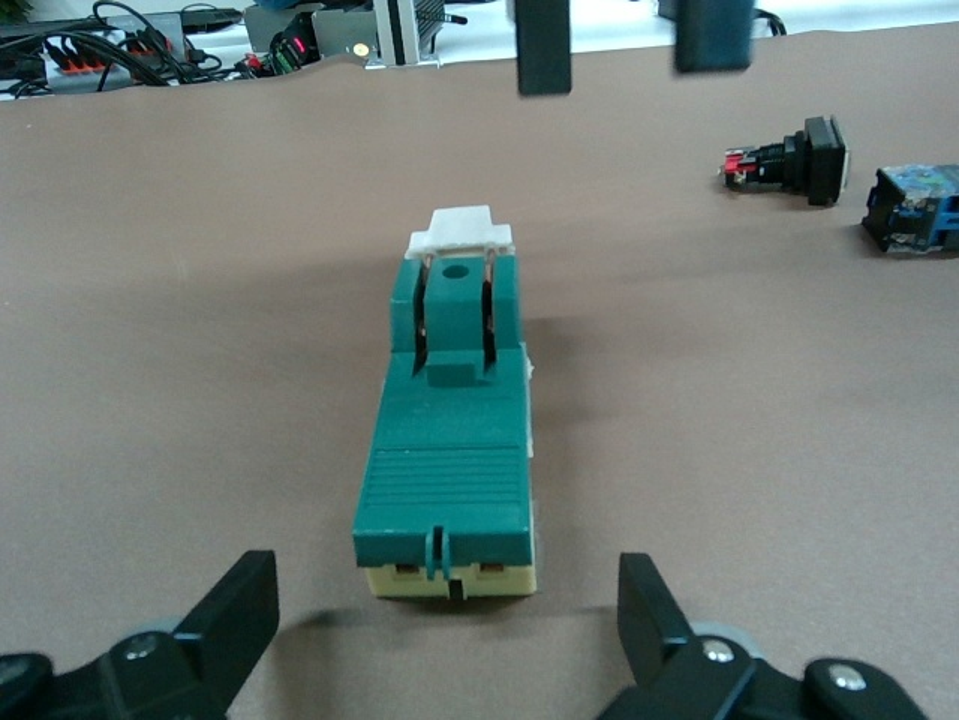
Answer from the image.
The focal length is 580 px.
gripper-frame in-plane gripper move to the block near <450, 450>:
right 0.001m, up 0.041m
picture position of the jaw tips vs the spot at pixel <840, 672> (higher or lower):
higher
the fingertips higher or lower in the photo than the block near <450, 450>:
lower
